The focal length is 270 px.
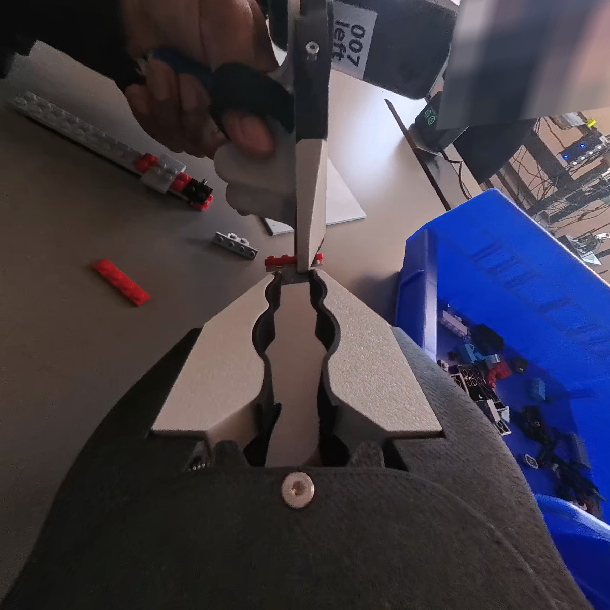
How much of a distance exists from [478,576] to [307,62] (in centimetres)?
17.2

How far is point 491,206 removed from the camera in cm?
21.9

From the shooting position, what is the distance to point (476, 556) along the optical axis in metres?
0.045

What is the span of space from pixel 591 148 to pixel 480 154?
1.484 m

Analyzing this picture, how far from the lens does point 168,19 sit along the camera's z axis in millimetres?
131

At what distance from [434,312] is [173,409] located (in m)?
0.180

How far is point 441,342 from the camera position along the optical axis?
26.6 cm

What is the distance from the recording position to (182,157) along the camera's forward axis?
0.694 ft

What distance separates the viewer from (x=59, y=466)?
0.112 metres

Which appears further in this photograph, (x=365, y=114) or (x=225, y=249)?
(x=365, y=114)

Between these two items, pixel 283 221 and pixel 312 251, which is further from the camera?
pixel 283 221

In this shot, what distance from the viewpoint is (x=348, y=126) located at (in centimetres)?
37.6

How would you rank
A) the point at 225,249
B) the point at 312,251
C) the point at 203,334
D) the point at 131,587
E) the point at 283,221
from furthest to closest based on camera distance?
1. the point at 225,249
2. the point at 283,221
3. the point at 312,251
4. the point at 203,334
5. the point at 131,587

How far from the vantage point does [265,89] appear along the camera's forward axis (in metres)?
0.132

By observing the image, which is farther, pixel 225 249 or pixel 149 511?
pixel 225 249

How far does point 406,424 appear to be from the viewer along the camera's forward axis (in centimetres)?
6.8

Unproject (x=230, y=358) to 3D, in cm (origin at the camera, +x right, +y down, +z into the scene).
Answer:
(-2.3, 1.6, 8.2)

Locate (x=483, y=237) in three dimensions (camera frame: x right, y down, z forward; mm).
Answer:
(152, -58, 237)

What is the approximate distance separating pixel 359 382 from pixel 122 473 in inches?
2.29

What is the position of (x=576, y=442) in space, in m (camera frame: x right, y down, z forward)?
(0.270, 0.136, 0.285)

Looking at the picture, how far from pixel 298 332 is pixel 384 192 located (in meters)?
0.242

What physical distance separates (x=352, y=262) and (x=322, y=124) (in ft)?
0.465

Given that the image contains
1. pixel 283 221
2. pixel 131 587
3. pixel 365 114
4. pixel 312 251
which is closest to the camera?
pixel 131 587
